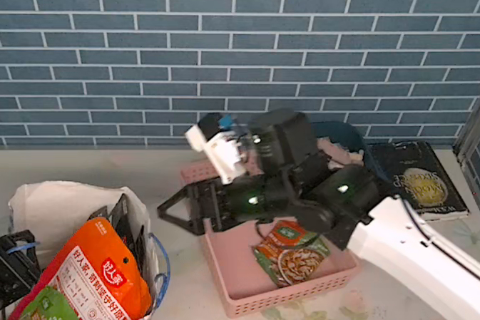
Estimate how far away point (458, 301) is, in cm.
47.9
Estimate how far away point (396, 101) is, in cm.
117.6
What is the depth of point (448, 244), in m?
0.508
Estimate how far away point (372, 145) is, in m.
1.231
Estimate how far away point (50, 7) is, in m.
0.998
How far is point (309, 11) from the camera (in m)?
1.004
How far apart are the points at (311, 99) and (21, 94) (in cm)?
63.9
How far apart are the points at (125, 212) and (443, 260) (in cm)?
47.6
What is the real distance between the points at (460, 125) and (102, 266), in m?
0.935
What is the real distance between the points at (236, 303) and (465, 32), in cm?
70.7
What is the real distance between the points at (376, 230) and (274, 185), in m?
0.141
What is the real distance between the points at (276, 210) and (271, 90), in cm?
57.8
